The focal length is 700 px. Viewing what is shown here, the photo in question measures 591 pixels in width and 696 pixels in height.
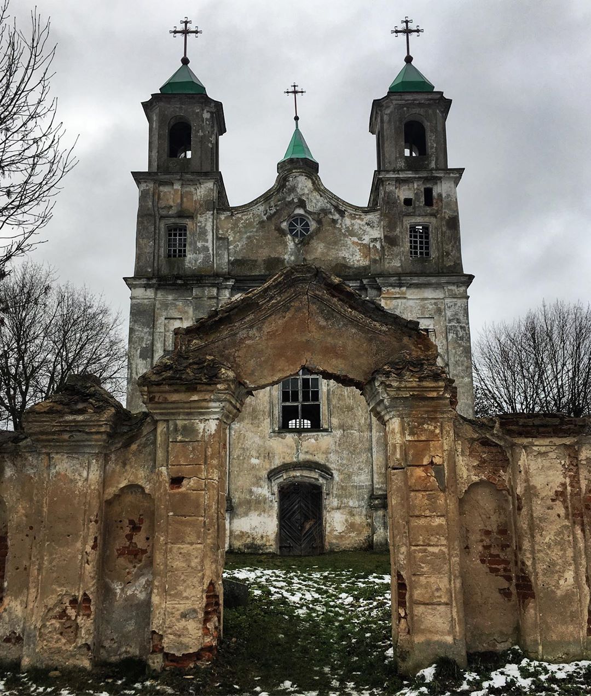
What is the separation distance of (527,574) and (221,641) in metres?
3.75

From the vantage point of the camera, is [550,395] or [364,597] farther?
[550,395]

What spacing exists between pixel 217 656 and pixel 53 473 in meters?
2.82

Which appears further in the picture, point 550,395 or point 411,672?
point 550,395

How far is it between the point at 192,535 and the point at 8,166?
4545 millimetres

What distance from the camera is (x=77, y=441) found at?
8125mm

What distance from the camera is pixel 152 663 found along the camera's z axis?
759cm

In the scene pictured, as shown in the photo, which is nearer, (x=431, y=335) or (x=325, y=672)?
(x=325, y=672)

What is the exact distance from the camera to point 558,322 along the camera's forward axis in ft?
88.9

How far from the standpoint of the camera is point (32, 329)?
2497 cm

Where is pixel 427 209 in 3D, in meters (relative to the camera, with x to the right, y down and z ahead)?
(4.38, -4.58, 23.17)

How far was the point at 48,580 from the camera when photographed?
7812 millimetres

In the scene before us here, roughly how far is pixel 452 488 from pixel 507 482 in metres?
0.70

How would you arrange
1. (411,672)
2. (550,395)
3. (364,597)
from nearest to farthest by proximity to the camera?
(411,672), (364,597), (550,395)

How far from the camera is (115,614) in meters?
7.93

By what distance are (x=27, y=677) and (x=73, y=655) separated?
502 mm

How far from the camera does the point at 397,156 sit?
2367 cm

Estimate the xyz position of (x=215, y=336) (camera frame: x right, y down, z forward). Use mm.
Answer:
(-988, -145, 8617)

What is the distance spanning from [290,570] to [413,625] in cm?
837

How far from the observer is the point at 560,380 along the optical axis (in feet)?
85.6

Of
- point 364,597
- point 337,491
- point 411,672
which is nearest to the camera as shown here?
point 411,672

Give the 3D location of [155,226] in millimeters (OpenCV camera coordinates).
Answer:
(-4594, -4000, 22969)

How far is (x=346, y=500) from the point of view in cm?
2048
